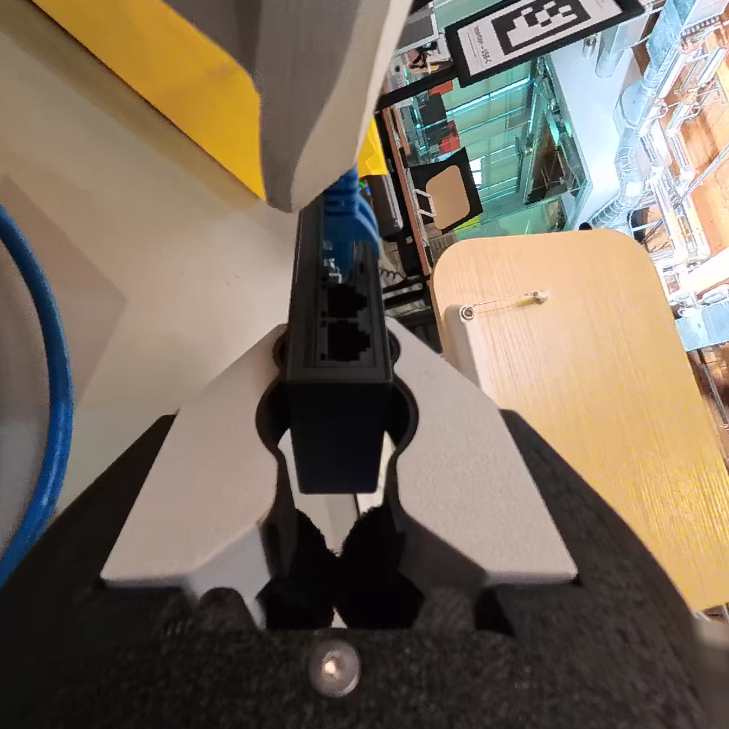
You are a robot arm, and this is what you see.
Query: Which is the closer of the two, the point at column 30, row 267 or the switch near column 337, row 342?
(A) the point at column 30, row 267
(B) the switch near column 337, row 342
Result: B
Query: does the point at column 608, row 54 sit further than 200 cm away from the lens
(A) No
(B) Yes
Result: B
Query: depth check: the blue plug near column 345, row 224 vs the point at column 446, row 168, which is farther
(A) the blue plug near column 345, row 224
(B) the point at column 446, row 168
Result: B
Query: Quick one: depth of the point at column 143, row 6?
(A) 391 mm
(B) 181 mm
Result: B
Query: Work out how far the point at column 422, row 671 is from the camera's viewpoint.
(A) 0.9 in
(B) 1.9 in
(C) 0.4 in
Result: B
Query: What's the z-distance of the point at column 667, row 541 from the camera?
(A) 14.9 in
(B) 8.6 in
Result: A
